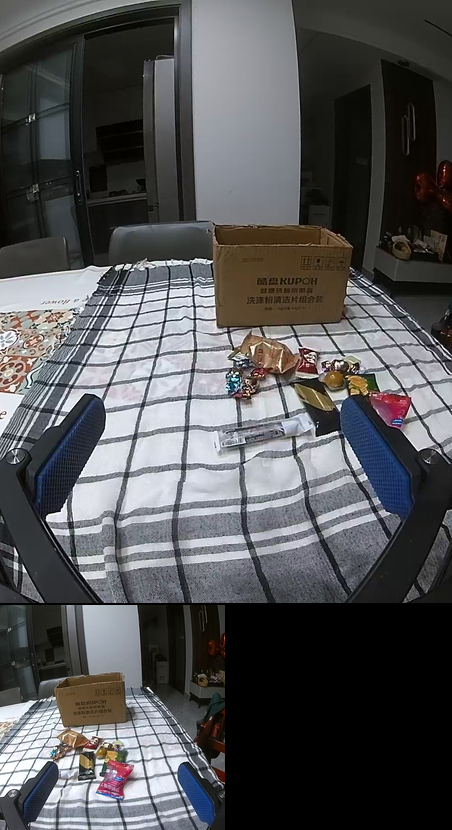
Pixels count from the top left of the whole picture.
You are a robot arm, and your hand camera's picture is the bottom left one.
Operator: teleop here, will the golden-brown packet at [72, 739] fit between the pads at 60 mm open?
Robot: yes
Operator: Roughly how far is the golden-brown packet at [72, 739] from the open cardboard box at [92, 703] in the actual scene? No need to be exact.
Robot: 143 mm
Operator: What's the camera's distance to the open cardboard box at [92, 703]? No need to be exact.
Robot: 476 mm
